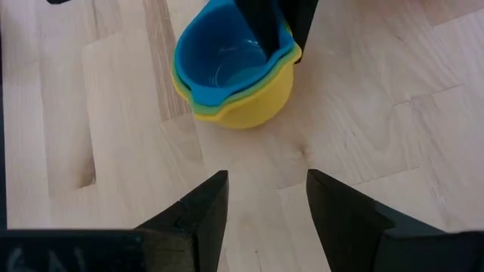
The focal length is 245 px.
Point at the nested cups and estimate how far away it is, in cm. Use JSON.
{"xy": [233, 72], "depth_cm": 17.6}
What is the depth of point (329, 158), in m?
0.168
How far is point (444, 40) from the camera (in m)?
0.168
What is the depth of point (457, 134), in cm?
15.5
